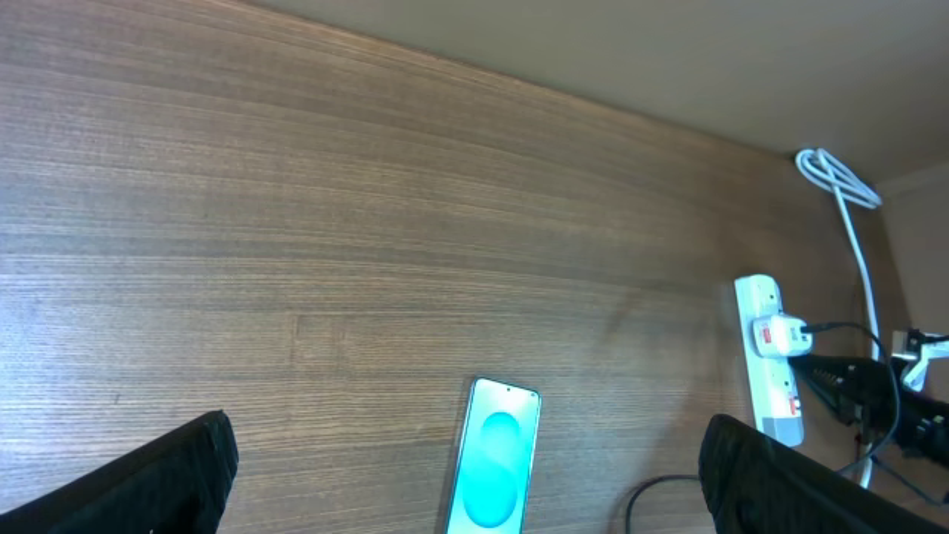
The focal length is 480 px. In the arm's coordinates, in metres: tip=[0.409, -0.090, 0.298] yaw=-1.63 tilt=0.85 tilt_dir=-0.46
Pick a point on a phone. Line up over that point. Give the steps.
Phone: at (498, 435)
Where the gripper would land: (305, 424)
Offset right in the picture ≈ 0.162 m
Offset up in the picture ≈ -0.008 m
Picture right, in the arm's axes = (cos(yaw), sin(yaw)) = (cos(-1.63), sin(-1.63)) = (-0.059, -0.998)
Picture up, in the arm's axes = (-sin(yaw), cos(yaw)) = (0.998, -0.059)
Move = offset right · picture right + offset up · picture up = 0.162 · (-0.059, -0.998) + (-0.008) · (0.998, -0.059) = (-0.018, -0.161) m
Goal = tip + move = (0.409, -0.090) + (-0.018, -0.161) = (0.391, -0.251) m
Distance to move = √((-0.018)² + (-0.161)²) = 0.162 m
Already lined up (within 0.02 m)? 0.162 ≥ 0.02, so no
